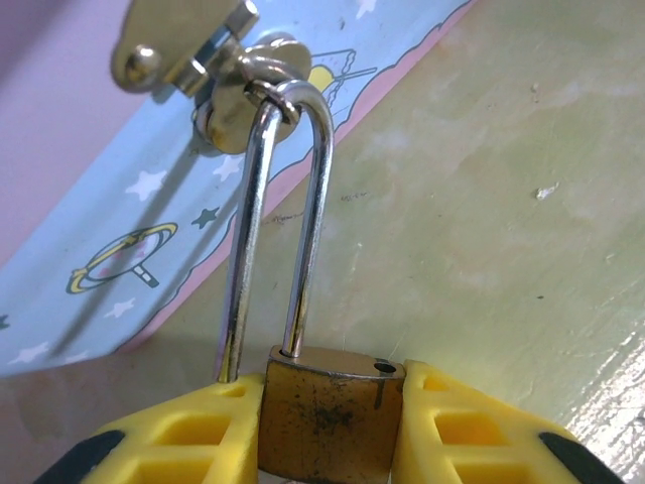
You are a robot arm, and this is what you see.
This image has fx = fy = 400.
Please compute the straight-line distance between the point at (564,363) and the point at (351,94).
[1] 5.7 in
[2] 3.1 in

2

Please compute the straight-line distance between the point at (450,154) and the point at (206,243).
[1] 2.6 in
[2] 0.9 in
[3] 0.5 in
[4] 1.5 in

1

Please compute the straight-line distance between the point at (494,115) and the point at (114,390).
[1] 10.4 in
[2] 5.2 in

2

